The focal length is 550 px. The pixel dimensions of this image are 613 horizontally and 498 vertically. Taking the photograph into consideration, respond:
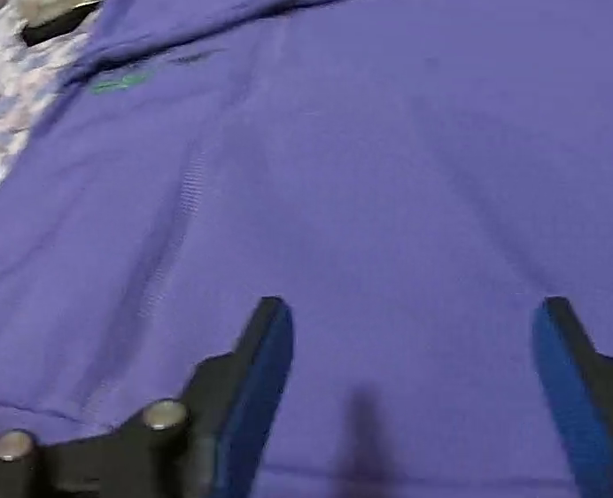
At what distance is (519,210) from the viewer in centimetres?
19.5

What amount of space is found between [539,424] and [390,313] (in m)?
0.07

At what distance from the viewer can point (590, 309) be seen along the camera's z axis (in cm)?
15.8

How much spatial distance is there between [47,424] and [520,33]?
31.4cm

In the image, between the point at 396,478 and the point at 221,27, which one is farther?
the point at 221,27

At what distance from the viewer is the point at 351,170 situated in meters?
0.25

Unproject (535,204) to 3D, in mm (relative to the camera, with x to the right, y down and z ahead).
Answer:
(87, -16, 193)

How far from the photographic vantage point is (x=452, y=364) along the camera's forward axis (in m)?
0.17

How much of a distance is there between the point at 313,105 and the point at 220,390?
0.751 feet

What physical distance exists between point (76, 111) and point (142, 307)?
26.9cm

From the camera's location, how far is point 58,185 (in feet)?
1.24

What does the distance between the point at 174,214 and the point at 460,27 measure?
0.19m

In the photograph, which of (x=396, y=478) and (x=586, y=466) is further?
(x=396, y=478)

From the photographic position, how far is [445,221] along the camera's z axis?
207 mm

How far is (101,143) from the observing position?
1.256 ft

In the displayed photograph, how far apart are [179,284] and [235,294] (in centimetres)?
3.5

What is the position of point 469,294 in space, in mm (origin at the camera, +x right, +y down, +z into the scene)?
(56, 17, 182)

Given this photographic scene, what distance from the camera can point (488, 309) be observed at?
176 mm

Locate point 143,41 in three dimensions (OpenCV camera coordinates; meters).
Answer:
(-0.147, -0.172, 0.432)

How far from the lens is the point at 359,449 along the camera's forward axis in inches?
6.47

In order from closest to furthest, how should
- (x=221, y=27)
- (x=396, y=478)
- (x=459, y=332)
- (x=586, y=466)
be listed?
(x=586, y=466) → (x=396, y=478) → (x=459, y=332) → (x=221, y=27)

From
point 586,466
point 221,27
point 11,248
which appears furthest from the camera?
point 221,27
